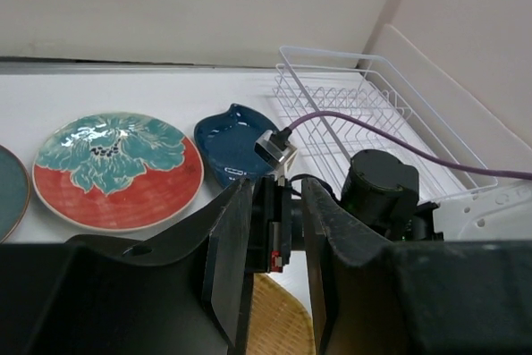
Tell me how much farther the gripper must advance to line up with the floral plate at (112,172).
0.195 metres

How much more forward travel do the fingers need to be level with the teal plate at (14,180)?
0.148 metres

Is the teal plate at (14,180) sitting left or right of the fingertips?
Left

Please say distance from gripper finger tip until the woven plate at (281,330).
0.336 metres

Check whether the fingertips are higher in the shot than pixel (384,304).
Yes

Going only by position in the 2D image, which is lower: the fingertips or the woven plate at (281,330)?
The woven plate at (281,330)

